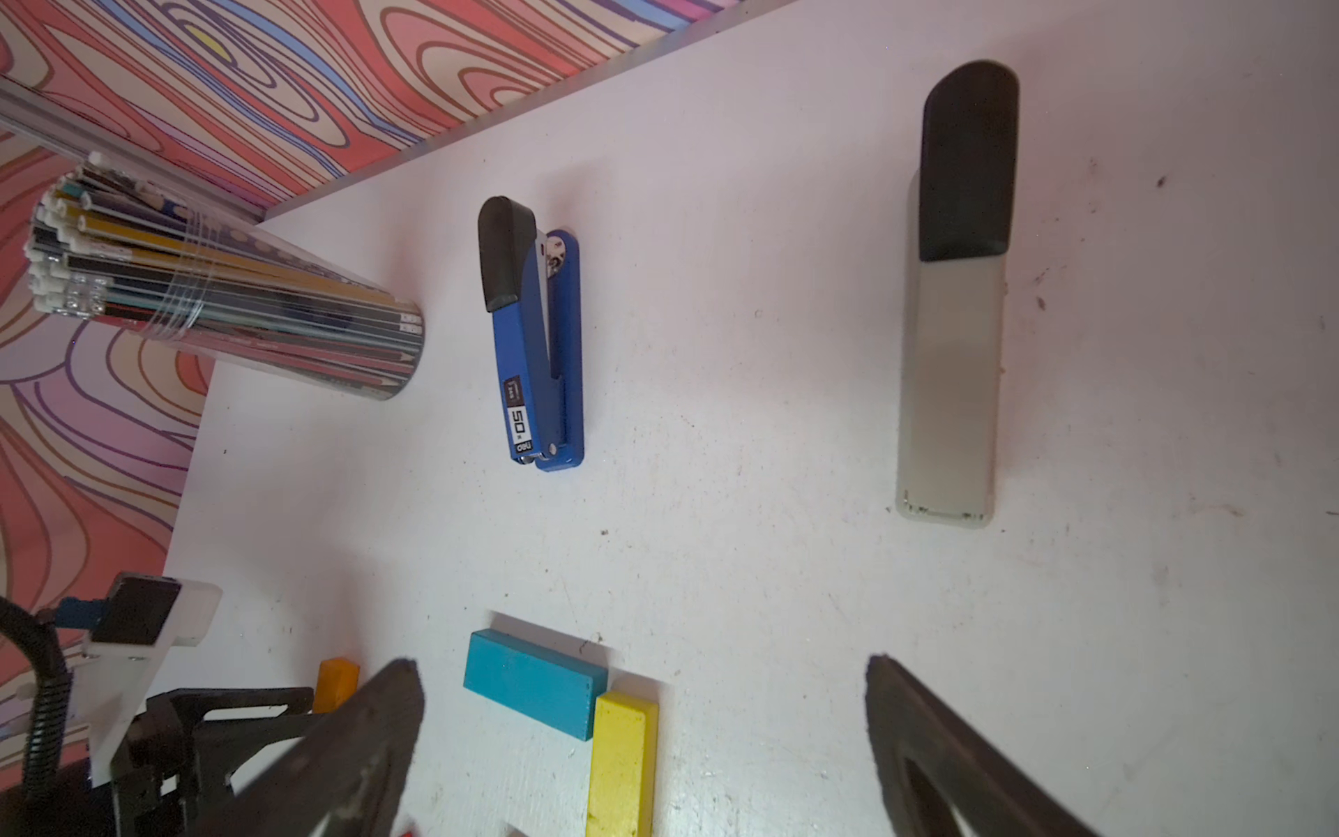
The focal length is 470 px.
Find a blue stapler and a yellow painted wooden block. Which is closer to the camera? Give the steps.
Blue stapler: pixel (537, 338), depth ≈ 27.9 cm
Yellow painted wooden block: pixel (621, 800), depth ≈ 22.1 cm
Comparison: 22.1 < 27.9
Closer: yellow painted wooden block
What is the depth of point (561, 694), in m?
0.247
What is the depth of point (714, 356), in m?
0.262
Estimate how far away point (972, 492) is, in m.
0.168
